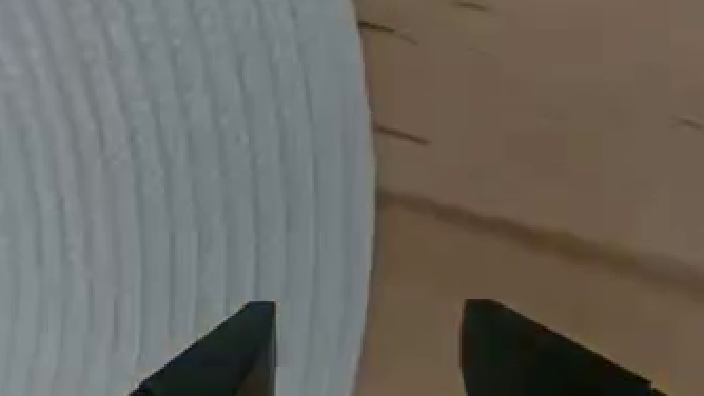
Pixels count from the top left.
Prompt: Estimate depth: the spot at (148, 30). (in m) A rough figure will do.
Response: 0.12m from the camera.

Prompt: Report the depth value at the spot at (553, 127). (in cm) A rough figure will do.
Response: The depth is 13cm.

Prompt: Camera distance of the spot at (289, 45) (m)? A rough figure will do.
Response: Approximately 0.12m.

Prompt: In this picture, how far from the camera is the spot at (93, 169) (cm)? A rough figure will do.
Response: About 13cm from the camera.

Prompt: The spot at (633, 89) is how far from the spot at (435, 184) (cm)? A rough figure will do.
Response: I get 4cm.

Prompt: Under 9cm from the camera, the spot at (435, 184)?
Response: no

